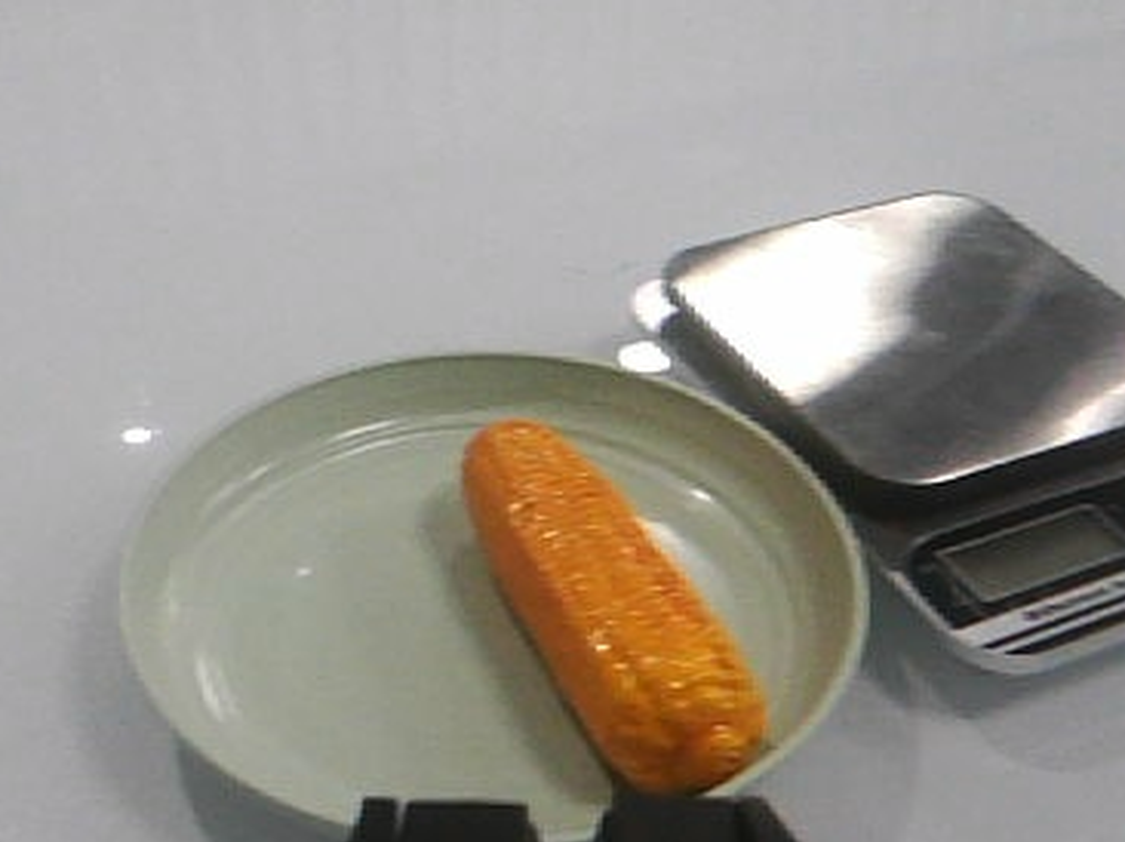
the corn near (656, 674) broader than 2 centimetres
Yes.
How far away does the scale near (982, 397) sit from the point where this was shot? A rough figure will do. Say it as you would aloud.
Forty-five centimetres.
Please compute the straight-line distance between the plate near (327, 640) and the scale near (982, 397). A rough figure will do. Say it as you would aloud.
Twenty-one centimetres.
